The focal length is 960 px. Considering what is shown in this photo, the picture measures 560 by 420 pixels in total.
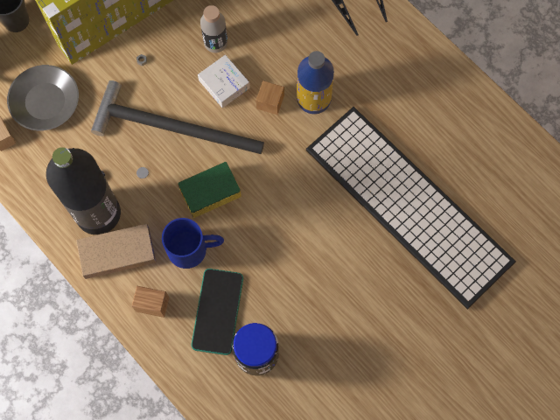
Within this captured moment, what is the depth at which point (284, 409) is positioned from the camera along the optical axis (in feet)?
5.692

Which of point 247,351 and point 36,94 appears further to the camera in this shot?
point 36,94

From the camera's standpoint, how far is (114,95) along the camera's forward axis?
1.897 metres

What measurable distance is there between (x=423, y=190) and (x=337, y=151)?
0.592ft

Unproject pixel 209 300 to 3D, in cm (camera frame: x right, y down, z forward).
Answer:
(-13.1, 16.8, 178.7)

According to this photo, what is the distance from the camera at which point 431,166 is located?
1.871 m

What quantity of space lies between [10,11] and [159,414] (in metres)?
1.002

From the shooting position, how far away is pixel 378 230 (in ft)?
6.016

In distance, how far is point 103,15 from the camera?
186.4 centimetres

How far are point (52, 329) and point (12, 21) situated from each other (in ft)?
2.708

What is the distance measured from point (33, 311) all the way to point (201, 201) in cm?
80.0

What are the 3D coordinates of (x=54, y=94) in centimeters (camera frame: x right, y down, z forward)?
(-44.9, -22.9, 191.9)

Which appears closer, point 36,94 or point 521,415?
point 521,415

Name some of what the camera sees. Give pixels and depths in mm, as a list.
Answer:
- box [115,251]: 1798 mm
- hammer [164,122]: 1876 mm

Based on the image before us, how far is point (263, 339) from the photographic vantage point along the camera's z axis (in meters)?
1.662

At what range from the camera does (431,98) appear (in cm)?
191.4

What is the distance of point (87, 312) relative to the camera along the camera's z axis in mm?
2402

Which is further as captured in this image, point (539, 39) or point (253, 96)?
point (539, 39)
